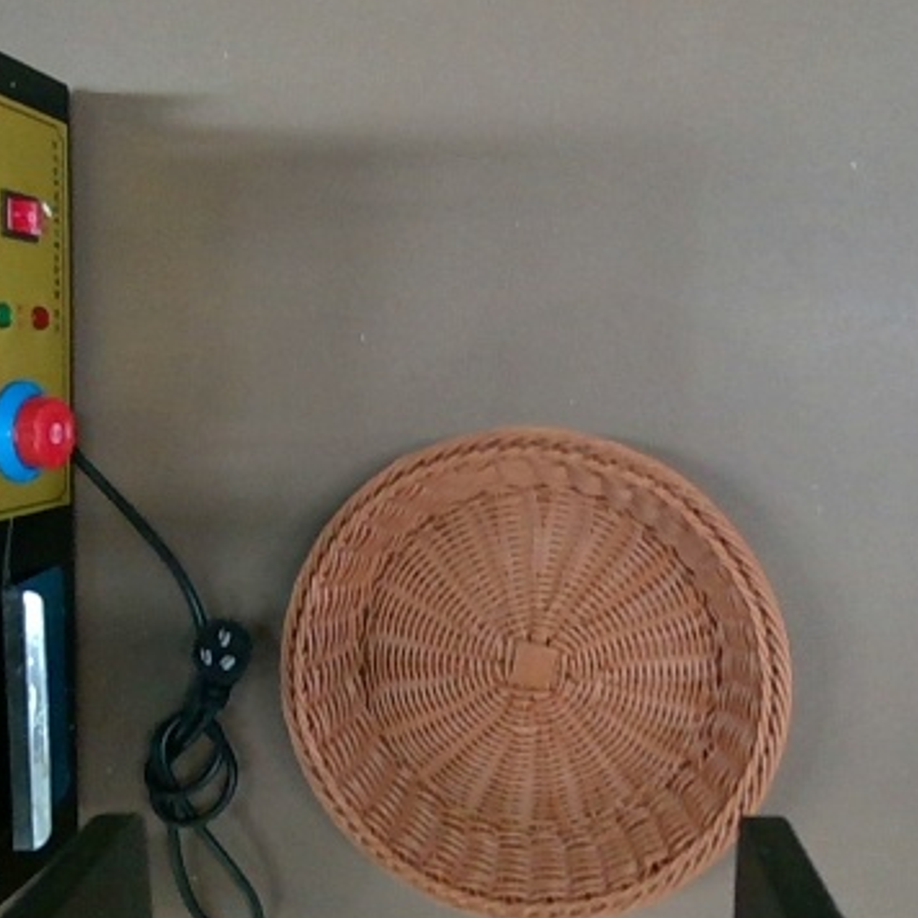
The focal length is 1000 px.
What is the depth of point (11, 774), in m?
0.574
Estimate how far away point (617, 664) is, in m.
0.601
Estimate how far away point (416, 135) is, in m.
0.589
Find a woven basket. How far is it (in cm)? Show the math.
Pixel: (537, 674)
Opposite edges: (284, 674), (790, 674)
Apparent size = 790 - 284 = 506 px
Real size ≈ 28.9 cm
Depth = focal length * real size / apparent size = 1000 * 28.9 / 506 = 57.1 cm
